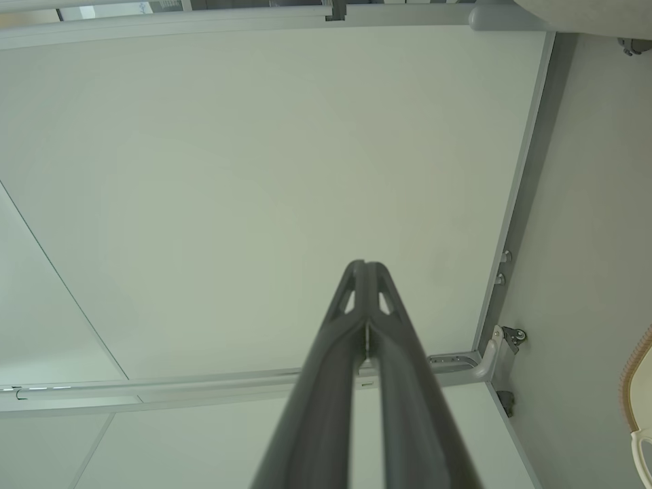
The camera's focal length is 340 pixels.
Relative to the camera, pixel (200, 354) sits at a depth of 1086 mm.
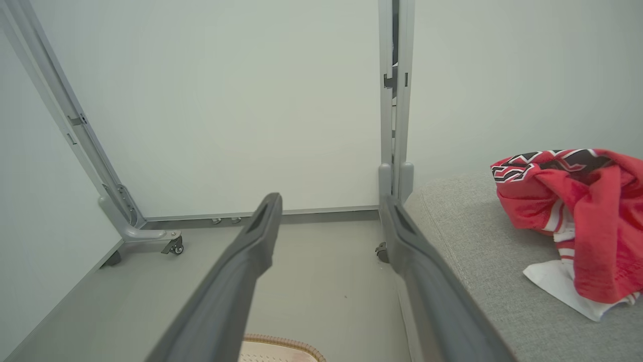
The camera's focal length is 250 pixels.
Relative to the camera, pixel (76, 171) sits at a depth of 723 mm.
